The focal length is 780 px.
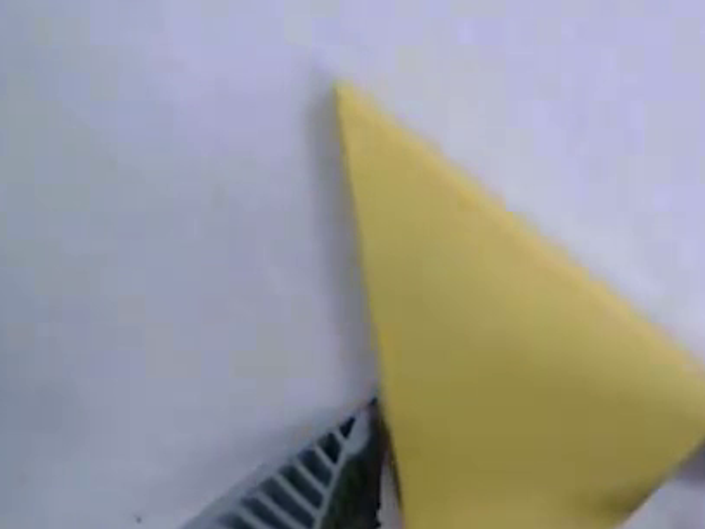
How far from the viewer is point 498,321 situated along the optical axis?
10.8 centimetres

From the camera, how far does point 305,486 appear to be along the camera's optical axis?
10.3cm

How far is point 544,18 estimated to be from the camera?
0.324 ft

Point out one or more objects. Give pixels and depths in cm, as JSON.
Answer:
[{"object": "yellow triangle", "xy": [494, 332], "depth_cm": 10.8}]

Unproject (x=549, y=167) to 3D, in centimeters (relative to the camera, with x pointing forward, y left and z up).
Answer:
(10.3, -2.6, 1.3)

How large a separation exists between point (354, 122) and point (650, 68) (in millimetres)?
39

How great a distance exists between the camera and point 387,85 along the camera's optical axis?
10.4 centimetres

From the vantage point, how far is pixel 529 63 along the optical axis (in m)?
0.100

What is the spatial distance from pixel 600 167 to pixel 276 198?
0.144ft

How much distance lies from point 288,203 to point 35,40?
3.9 cm

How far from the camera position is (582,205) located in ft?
0.340

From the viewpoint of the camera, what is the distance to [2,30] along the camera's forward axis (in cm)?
10.9

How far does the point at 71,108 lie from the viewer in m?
0.110

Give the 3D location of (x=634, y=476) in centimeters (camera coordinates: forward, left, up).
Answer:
(10.9, -4.1, -3.0)
